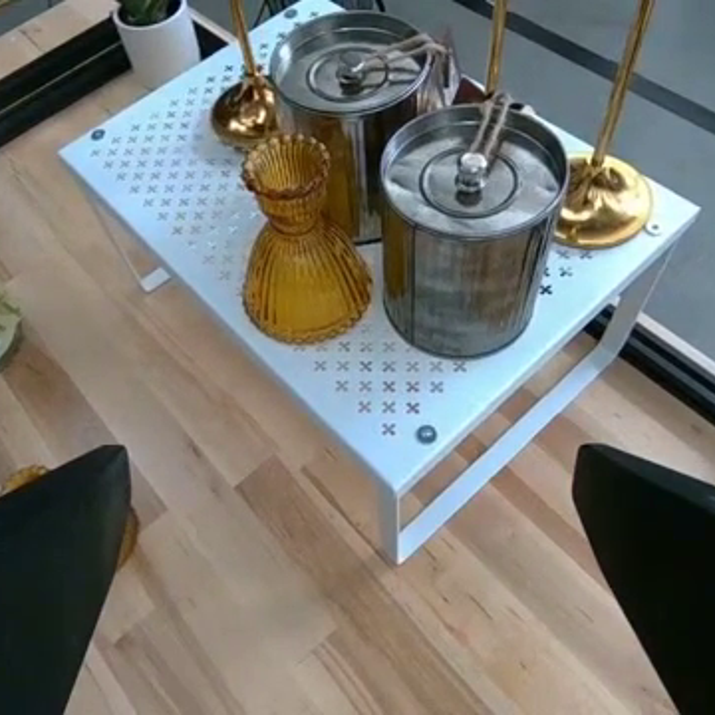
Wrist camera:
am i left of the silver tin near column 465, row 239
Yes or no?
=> Yes
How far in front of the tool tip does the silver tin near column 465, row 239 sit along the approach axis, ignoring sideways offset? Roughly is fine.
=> About 15 centimetres
